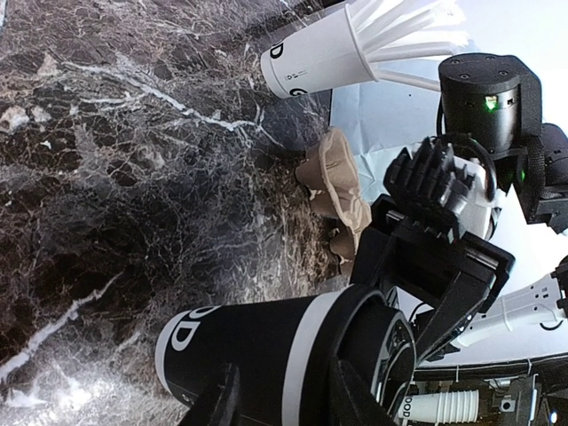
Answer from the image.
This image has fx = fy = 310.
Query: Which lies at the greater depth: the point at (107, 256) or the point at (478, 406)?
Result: the point at (478, 406)
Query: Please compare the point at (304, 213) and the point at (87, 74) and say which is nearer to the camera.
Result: the point at (87, 74)
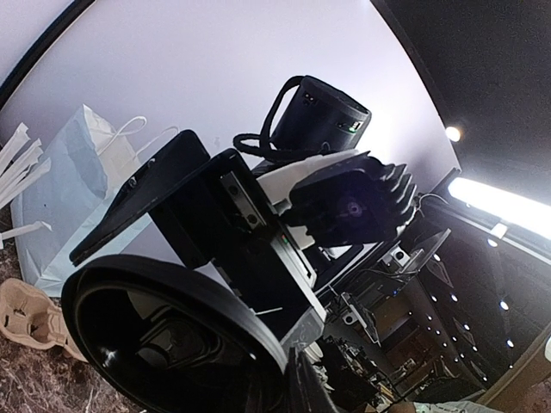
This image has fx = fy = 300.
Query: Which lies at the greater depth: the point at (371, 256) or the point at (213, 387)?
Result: the point at (371, 256)
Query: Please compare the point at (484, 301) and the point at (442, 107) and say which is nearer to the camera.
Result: the point at (442, 107)
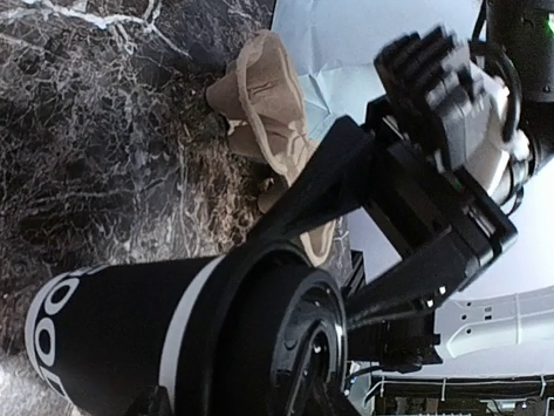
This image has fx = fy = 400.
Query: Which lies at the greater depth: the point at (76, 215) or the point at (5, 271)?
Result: the point at (76, 215)
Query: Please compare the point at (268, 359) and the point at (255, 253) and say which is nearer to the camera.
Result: the point at (268, 359)
